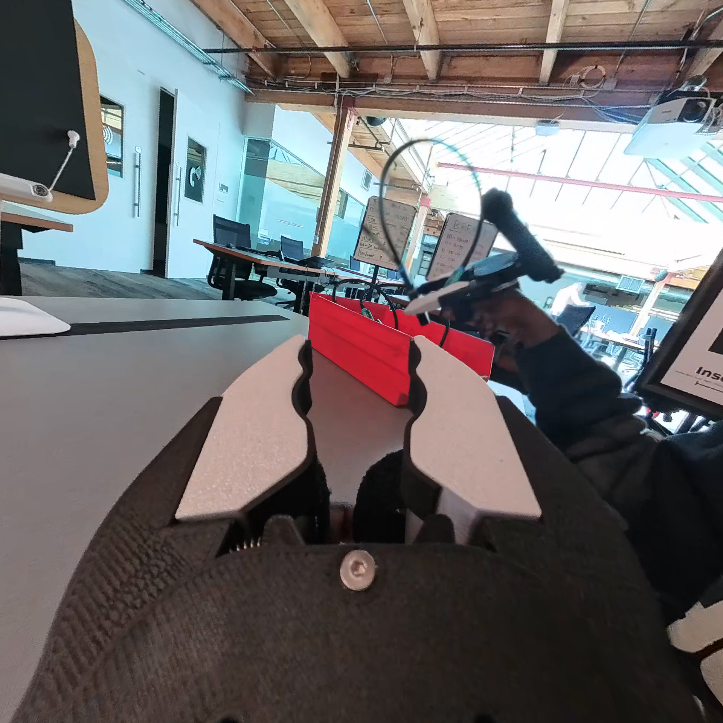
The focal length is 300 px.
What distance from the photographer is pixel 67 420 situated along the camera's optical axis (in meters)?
0.240

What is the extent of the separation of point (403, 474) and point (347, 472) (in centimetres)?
20.2

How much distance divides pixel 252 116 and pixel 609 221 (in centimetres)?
610.1

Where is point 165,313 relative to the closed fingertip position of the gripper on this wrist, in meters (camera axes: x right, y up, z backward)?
(-0.369, 0.081, -0.428)

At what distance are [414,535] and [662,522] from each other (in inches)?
10.80

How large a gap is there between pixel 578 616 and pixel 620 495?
345 mm

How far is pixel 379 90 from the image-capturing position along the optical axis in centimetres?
393.3

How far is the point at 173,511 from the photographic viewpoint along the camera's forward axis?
0.203 ft

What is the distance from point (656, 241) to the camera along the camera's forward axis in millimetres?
4800

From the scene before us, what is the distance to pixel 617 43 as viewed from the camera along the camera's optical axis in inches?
94.43

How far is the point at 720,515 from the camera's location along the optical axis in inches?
9.50

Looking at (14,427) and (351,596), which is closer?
(351,596)

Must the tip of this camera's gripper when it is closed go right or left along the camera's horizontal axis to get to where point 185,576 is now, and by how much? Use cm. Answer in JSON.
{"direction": "left", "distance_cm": 3.0}

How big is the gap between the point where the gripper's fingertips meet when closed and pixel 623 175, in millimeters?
6362

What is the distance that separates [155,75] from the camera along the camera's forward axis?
3761 mm

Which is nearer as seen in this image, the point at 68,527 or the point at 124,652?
the point at 124,652

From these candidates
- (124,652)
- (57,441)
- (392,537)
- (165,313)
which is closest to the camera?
(124,652)

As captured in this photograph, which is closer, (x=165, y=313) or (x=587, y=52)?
(x=165, y=313)

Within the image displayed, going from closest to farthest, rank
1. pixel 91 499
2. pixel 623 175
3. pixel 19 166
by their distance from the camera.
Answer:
1. pixel 91 499
2. pixel 19 166
3. pixel 623 175

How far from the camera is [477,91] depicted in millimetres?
3488

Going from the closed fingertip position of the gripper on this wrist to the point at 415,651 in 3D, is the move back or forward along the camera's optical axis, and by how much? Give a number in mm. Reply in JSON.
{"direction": "back", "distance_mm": 102}

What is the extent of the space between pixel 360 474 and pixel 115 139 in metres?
5.297

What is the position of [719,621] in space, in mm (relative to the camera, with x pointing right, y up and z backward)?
(229, -166, -194)

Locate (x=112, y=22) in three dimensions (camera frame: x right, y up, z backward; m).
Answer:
(-2.692, 3.660, -3.278)

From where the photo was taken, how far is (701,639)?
0.195 m

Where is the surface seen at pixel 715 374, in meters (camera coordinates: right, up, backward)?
(0.502, -0.018, -0.431)

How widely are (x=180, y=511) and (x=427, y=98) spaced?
5.085m
